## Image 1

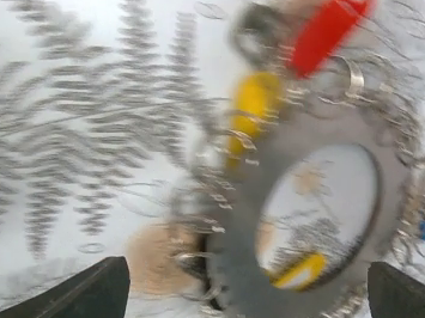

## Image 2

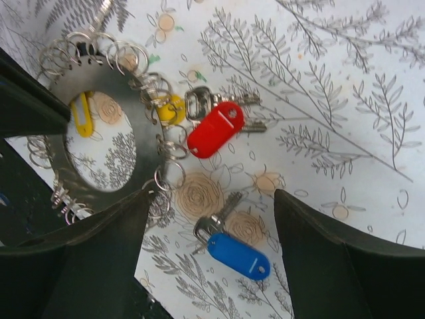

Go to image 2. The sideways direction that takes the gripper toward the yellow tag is left.
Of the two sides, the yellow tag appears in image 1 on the right.
